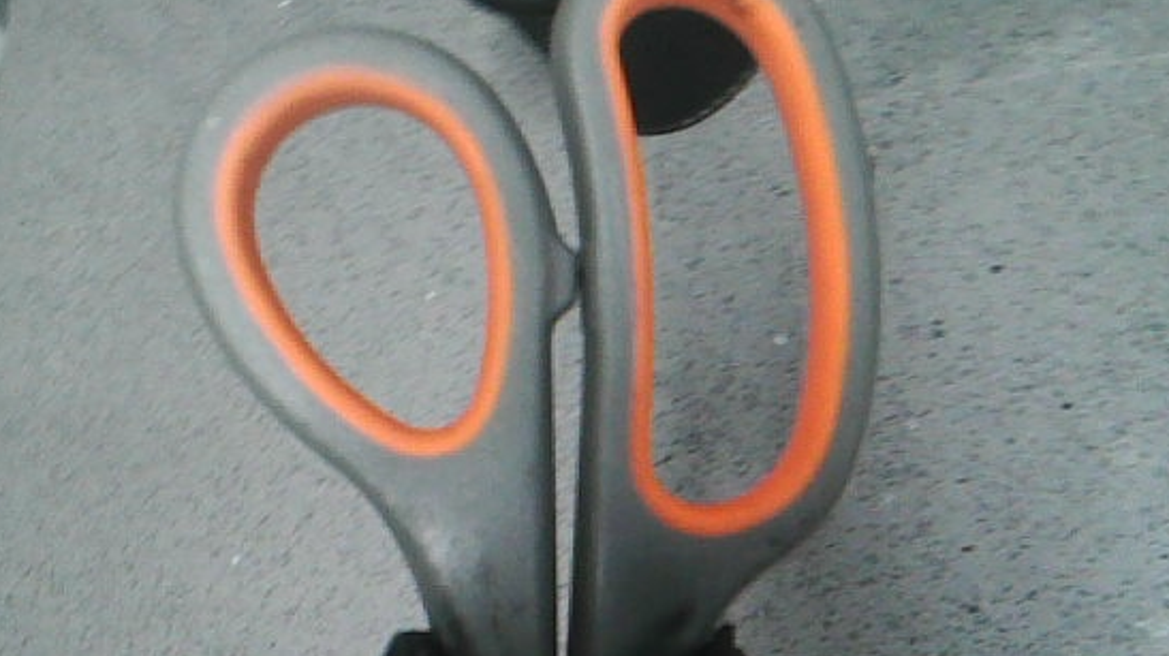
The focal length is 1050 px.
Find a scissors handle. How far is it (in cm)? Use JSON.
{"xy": [665, 558], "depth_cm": 11.0}
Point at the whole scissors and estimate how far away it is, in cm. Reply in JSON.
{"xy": [462, 492], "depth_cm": 11.1}
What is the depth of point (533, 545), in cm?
11.1
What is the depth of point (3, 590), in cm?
48.4
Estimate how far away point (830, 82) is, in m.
0.12
